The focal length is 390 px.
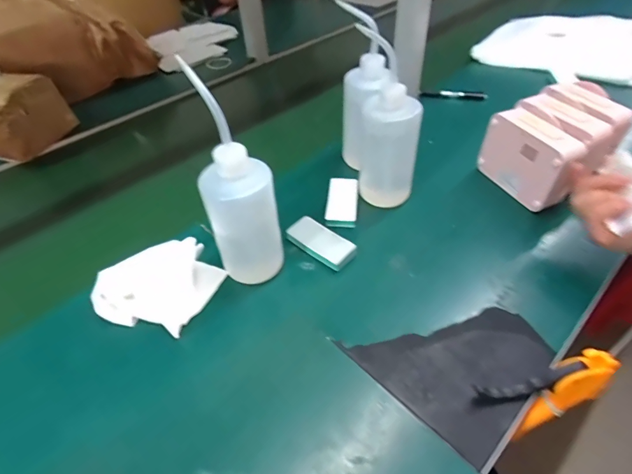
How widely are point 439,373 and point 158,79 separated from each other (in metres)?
0.929

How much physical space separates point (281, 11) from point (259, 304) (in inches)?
63.83

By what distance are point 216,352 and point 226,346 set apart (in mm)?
12

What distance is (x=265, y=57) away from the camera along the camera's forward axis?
0.969m

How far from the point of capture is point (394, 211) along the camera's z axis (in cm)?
56.5

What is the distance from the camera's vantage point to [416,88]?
0.718 metres

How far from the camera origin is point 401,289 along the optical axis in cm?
47.1

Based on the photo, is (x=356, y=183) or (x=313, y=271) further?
(x=356, y=183)

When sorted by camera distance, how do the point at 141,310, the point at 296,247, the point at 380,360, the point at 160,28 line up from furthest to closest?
1. the point at 160,28
2. the point at 296,247
3. the point at 141,310
4. the point at 380,360

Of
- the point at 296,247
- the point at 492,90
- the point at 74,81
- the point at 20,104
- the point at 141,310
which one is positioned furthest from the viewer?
the point at 492,90

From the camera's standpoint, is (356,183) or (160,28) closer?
(356,183)

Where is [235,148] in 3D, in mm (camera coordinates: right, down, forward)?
(-79, -87, 380)

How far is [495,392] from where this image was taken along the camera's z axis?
1.200 ft

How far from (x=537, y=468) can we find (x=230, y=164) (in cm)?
89.7

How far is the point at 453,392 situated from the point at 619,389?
596 mm

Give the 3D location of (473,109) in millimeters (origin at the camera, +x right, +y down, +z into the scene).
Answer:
(317, -256, 778)

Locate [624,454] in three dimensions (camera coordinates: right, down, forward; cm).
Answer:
(59.3, 41.8, 74.3)

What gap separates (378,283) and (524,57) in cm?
101.3

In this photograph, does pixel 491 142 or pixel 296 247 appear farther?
pixel 491 142

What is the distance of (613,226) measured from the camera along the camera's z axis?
399 millimetres

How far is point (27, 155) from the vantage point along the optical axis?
2.248 feet

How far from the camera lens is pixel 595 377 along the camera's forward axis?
0.352 m

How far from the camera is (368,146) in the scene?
512 millimetres
